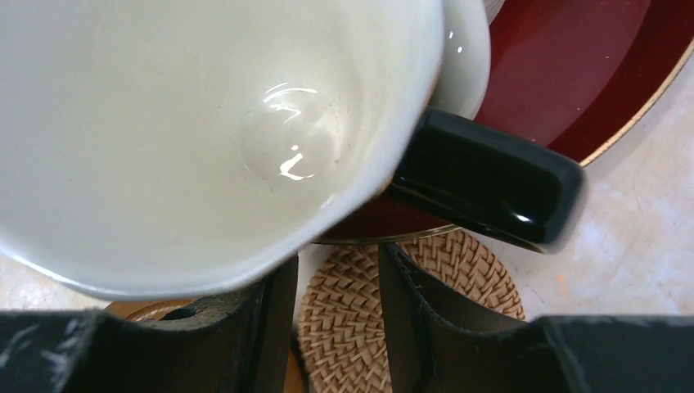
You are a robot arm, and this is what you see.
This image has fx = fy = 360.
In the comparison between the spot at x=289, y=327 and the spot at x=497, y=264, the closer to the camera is the spot at x=289, y=327.
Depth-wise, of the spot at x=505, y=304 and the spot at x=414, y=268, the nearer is the spot at x=414, y=268.
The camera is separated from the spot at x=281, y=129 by 15 centimeters.
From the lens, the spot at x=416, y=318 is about 7 centimeters away.
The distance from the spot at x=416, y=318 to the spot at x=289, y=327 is 6 centimeters.
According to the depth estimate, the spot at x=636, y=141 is 16 centimeters from the camera.
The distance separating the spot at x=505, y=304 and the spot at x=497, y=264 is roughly 2 centimeters.
